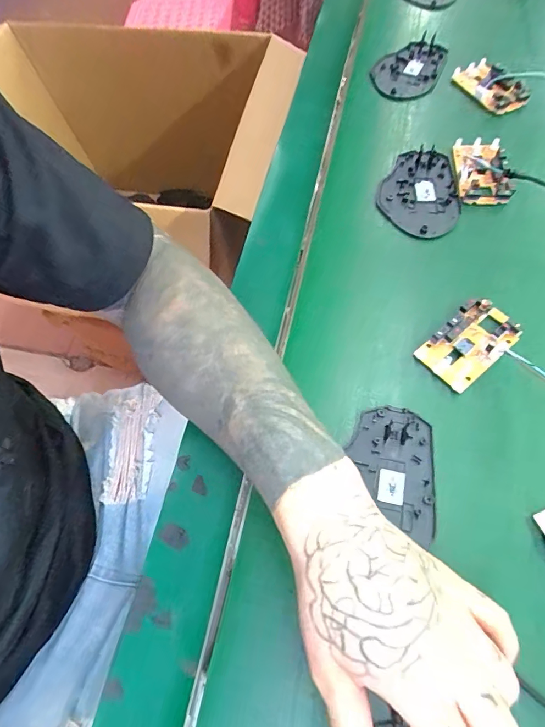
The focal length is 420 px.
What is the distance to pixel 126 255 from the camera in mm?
275

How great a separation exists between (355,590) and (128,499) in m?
0.31

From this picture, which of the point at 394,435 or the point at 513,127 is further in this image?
the point at 513,127

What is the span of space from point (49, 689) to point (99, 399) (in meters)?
0.28

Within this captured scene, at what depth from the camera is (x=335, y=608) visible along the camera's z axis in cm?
20.0

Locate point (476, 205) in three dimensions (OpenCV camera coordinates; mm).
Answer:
(192, -149, 398)

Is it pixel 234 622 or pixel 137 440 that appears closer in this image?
pixel 234 622

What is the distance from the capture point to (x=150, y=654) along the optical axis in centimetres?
24.8

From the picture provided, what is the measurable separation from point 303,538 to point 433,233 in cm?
29.3

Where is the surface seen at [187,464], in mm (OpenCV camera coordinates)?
(-60, 71, 297)

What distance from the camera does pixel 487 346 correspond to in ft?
1.06

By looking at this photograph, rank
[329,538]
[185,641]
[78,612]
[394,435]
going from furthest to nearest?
[78,612]
[394,435]
[185,641]
[329,538]

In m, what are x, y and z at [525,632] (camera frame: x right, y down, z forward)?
(0.150, 0.159, 0.251)

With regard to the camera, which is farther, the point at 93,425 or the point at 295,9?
the point at 295,9

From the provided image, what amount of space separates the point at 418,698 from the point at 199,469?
17.6cm

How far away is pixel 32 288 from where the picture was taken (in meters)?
0.26

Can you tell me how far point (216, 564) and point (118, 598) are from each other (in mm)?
209

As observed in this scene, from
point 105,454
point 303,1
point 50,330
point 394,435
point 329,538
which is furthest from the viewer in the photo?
point 303,1

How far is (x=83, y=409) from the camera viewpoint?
1.564 ft

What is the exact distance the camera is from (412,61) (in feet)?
1.62

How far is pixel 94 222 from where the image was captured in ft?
0.82

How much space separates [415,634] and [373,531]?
0.05 metres

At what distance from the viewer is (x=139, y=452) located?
464 mm
